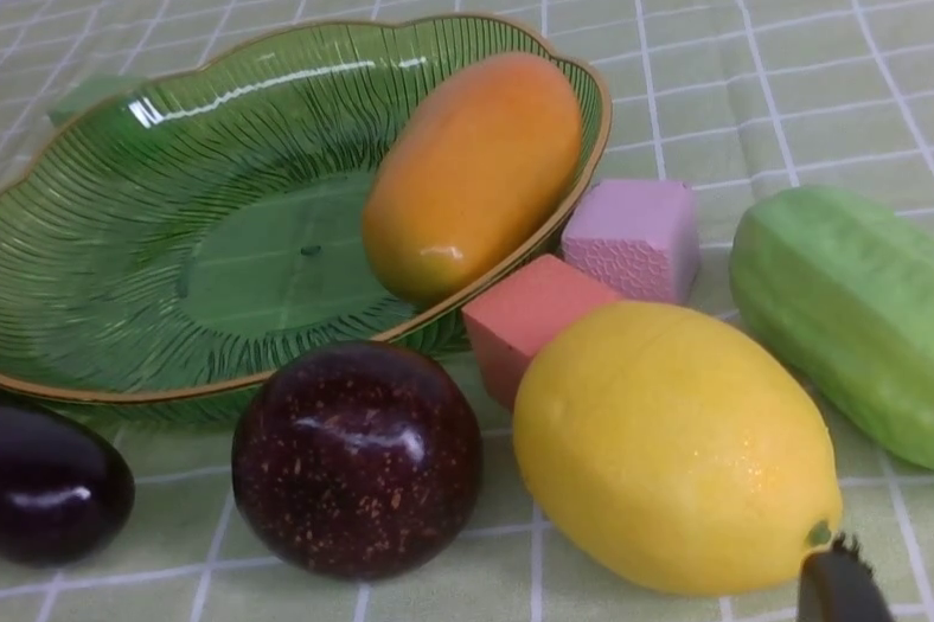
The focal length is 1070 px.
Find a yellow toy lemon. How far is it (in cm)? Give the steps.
Pixel: (675, 455)
Edge pixels: (588, 553), (768, 353)
Size in the image = √((768 − 588)² + (553 − 353)²) = 269 px
True size ≈ 6.8 cm
Depth = focal length × true size ÷ size in the image = 1070 × 6.8 ÷ 269 = 27.0 cm
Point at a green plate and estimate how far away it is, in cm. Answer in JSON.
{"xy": [153, 269], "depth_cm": 44.4}
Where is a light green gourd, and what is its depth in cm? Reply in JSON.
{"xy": [912, 337], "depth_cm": 28.0}
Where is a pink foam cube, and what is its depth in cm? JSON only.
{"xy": [633, 228], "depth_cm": 35.0}
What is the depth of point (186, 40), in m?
0.643
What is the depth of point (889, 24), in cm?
49.9
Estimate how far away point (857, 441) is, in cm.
31.0
